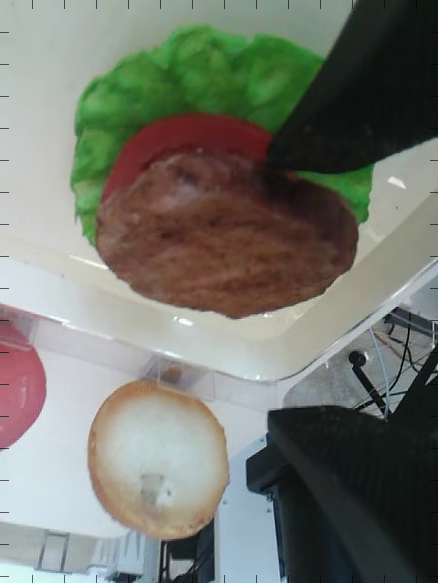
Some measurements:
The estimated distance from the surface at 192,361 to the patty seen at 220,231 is 15 cm.
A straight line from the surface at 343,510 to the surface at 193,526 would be 21 cm long.
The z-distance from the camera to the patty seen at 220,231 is 13 cm.
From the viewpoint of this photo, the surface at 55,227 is 22 cm away.
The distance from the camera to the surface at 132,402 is 29 cm.
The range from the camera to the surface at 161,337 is 26 cm.
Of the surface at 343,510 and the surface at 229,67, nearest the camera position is the surface at 343,510.
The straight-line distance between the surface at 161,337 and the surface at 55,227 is 8 cm.
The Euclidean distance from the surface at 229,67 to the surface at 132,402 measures 21 cm.
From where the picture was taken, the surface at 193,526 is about 26 cm away.
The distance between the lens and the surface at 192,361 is 26 cm.
